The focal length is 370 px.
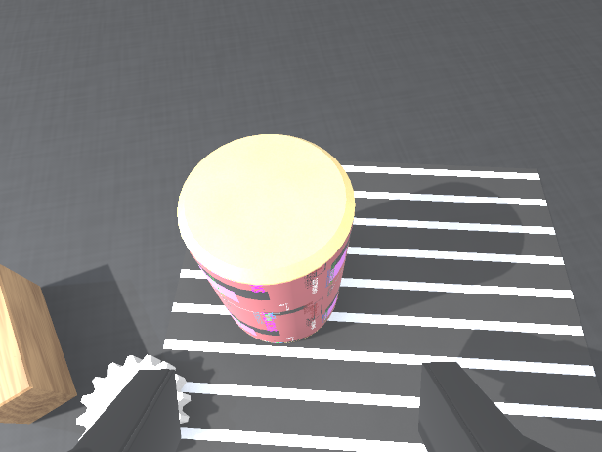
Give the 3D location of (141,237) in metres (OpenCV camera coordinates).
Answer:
(-0.116, 0.008, 0.272)

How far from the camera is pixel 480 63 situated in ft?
1.173

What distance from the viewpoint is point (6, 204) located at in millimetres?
288

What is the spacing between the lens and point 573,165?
0.296 m

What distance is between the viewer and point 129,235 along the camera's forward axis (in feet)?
0.895

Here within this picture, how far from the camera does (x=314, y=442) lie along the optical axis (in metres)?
0.204

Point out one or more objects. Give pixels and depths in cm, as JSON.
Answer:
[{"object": "can", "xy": [270, 232], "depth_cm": 14.5}, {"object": "block", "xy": [8, 347], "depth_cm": 19.3}]

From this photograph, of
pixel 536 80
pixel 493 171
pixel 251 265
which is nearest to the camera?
pixel 251 265

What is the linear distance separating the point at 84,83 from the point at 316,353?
322 millimetres

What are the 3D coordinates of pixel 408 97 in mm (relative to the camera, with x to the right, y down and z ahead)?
(95, -114, 337)

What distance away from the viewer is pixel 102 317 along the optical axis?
0.797 ft

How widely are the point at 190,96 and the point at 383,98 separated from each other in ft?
0.570

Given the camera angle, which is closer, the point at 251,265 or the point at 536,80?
the point at 251,265

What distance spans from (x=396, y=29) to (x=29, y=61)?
1.186ft

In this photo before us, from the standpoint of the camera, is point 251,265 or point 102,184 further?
point 102,184

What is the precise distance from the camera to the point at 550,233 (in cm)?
26.6

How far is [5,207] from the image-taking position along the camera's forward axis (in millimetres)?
286

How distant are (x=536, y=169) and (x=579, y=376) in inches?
6.07
